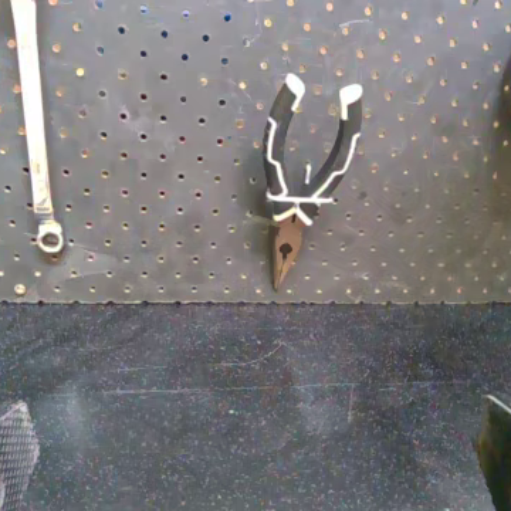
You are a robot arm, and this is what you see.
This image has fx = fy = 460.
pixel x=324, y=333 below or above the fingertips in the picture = Above
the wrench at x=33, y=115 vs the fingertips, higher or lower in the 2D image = Higher
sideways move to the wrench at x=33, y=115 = Left 149 mm
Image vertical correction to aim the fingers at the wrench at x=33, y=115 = Up
